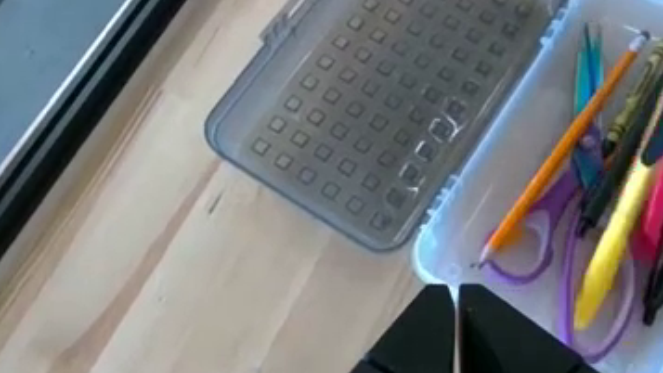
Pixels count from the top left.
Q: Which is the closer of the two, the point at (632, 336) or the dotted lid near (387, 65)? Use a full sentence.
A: The point at (632, 336) and the dotted lid near (387, 65) differ in depth, and the closer of them is the point at (632, 336).
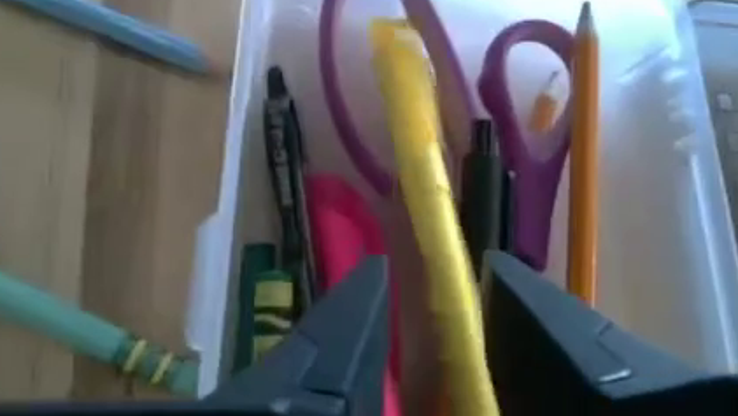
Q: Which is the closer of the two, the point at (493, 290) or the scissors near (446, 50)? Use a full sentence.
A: The point at (493, 290) and the scissors near (446, 50) differ in depth, and the closer of them is the point at (493, 290).
